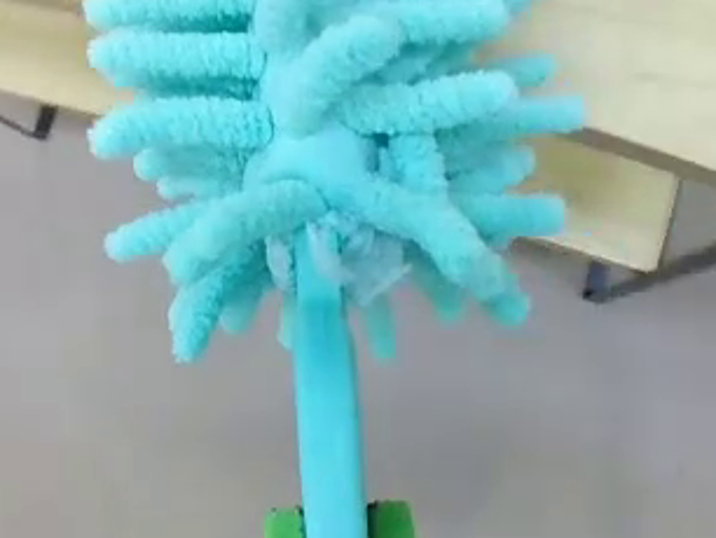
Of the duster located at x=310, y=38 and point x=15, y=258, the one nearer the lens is the duster located at x=310, y=38.
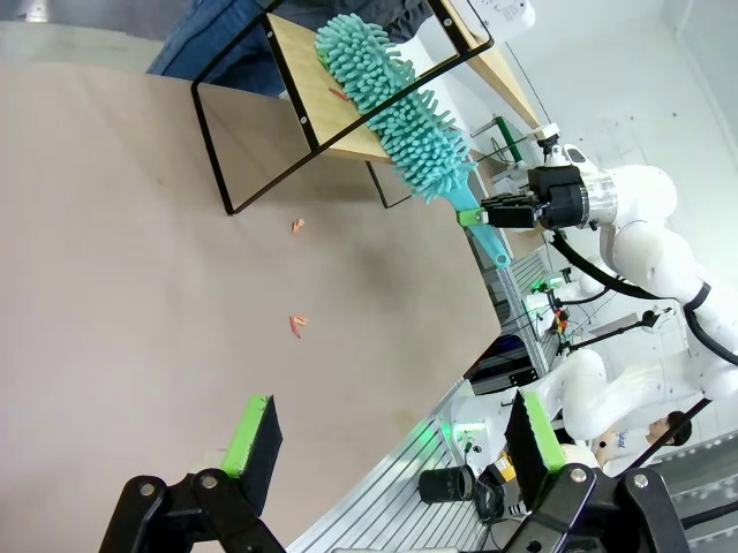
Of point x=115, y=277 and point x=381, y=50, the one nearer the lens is point x=115, y=277.
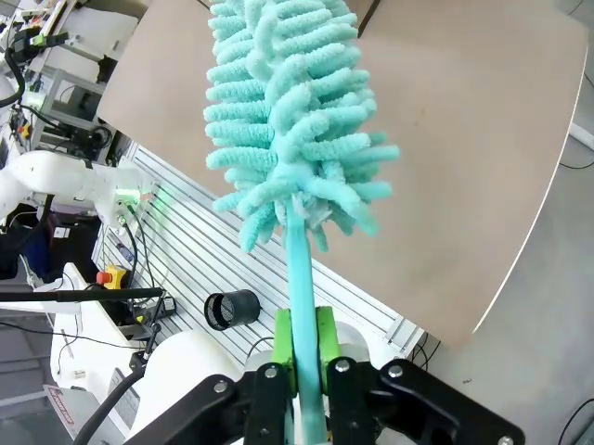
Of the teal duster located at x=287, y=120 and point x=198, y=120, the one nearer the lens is the teal duster located at x=287, y=120.
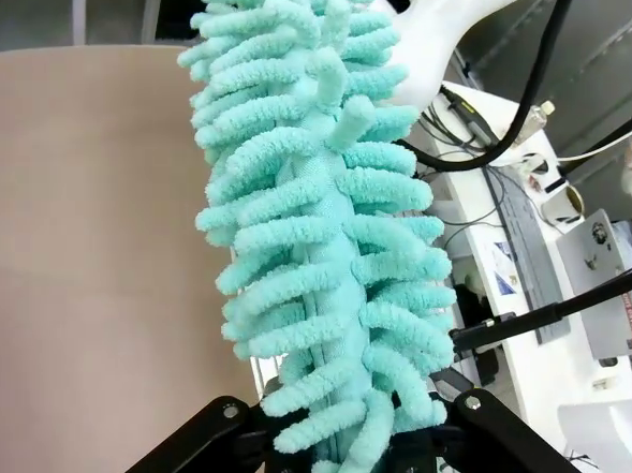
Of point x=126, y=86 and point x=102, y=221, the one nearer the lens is point x=102, y=221.
